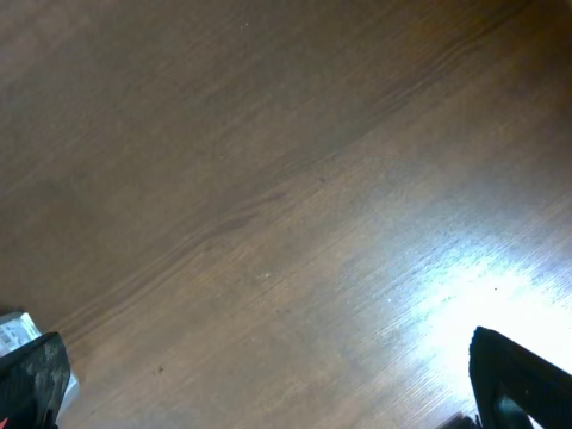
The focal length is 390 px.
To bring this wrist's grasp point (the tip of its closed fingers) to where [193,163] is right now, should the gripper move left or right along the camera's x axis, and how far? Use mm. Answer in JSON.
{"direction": "left", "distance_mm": 92}

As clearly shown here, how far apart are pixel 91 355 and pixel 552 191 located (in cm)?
53.2

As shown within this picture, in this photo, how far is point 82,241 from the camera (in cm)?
39.9

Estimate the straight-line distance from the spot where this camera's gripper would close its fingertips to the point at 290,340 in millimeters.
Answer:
341

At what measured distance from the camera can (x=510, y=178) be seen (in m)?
0.439

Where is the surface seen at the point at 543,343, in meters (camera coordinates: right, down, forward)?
(0.280, 0.141, 0.444)

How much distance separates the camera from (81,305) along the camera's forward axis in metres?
0.399

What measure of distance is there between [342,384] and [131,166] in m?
0.328

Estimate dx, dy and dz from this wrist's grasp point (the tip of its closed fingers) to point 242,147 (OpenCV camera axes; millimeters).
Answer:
(-39, -107, 319)

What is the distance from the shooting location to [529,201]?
44.1 cm

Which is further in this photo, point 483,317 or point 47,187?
point 483,317

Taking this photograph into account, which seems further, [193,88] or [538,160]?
[538,160]

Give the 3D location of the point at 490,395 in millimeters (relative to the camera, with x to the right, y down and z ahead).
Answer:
(45, 40, 89)

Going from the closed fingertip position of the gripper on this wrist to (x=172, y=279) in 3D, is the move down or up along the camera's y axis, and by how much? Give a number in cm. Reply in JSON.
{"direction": "down", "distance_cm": 3.5}

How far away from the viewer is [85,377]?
40.0 cm

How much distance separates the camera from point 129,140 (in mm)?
403

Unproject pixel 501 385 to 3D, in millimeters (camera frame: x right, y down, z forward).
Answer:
(43, 34, 81)

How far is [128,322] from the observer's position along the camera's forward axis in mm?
404

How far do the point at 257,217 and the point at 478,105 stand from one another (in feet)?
0.882

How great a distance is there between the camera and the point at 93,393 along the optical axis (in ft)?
1.317

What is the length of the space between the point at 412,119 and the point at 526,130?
4.92 inches

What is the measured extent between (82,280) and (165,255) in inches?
3.67

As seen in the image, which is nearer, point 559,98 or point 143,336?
point 143,336

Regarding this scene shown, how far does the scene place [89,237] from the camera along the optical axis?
40.0 cm

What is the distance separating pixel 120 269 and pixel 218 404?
0.591 feet
